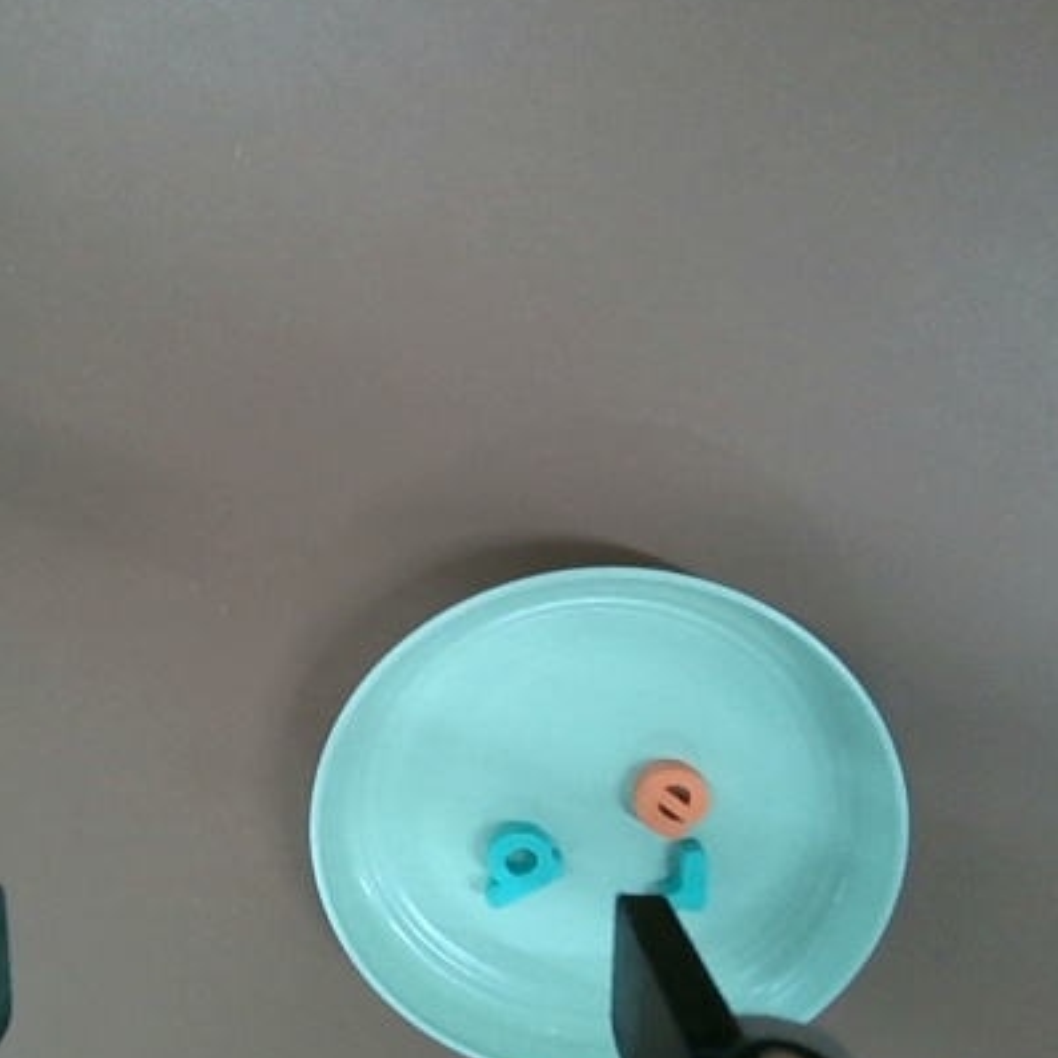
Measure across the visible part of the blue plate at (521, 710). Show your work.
True size: about 19.7 cm
Opposite edges: (327, 916), (884, 723)
Size in pixels = sqrt((884 - 327)^2 + (916 - 723)^2) = 589 px
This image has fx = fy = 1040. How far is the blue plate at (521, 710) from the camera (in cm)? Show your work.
Depth = focal length * true size / size in pixels = 1040 * 19.7 / 589 = 34.8 cm
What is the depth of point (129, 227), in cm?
33.3
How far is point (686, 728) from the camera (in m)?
0.354
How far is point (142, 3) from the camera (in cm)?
31.5
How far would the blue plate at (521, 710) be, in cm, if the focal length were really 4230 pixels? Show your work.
Depth = focal length * true size / size in pixels = 4230 * 19.7 / 589 = 141.5 cm
